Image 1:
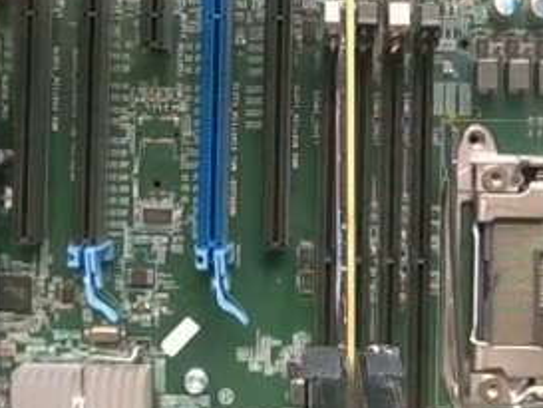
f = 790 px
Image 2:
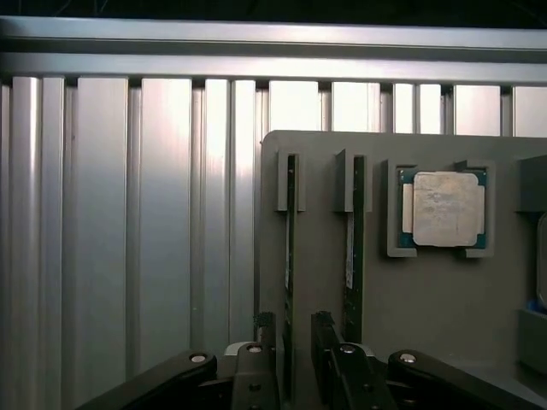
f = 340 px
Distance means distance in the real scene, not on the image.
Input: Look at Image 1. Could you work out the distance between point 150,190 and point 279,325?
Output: Approximately 2.5 inches.
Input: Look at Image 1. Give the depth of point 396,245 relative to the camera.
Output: Approximately 10.3 inches.
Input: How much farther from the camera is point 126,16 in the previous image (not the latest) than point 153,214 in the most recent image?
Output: 2.0 inches.
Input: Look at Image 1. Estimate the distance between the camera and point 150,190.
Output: Approximately 10.5 inches.
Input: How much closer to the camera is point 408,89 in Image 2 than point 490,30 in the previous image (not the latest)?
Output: 1.6 inches.
